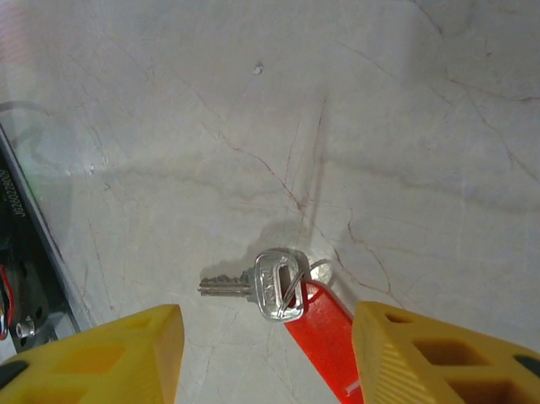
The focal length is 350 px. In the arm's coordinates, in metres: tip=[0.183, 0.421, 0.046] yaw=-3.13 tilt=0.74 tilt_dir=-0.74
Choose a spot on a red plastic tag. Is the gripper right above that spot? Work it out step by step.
Red plastic tag: at (324, 332)
Where the gripper would land: (318, 294)
Offset right in the picture ≈ 0.002 m
Offset up in the picture ≈ -0.012 m
Picture right, in the arm's axes = (cos(yaw), sin(yaw)) = (cos(-3.13), sin(-3.13)) = (-1.000, -0.012)
Picture up, in the arm's axes = (-sin(yaw), cos(yaw)) = (0.012, -1.000)
Move = offset right × picture right + offset up × picture up = 0.002 × (-1.000, -0.012) + (-0.012) × (0.012, -1.000) = (-0.002, 0.012) m
New position = tip + move = (0.183, 0.421) + (-0.002, 0.012) = (0.181, 0.433) m
Length of the move = √((-0.002)² + 0.012²) = 0.012 m
Lined up (within 0.02 m)? 0.012 < 0.02, so yes
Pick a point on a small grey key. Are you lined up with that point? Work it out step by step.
Small grey key: at (265, 285)
Where the gripper would land: (318, 294)
Offset right in the picture ≈ -0.021 m
Offset up in the picture ≈ 0.001 m
Picture right, in the arm's axes = (cos(yaw), sin(yaw)) = (cos(-3.13), sin(-3.13)) = (-1.000, -0.012)
Picture up, in the arm's axes = (-sin(yaw), cos(yaw)) = (0.012, -1.000)
Move = offset right × picture right + offset up × picture up = -0.021 × (-1.000, -0.012) + 0.001 × (0.012, -1.000) = (0.021, -0.001) m
New position = tip + move = (0.183, 0.421) + (0.021, -0.001) = (0.204, 0.420) m
Length of the move = √(0.021² + (-0.001)²) = 0.021 m
Lined up (within 0.02 m)? 0.021 ≥ 0.02, so no
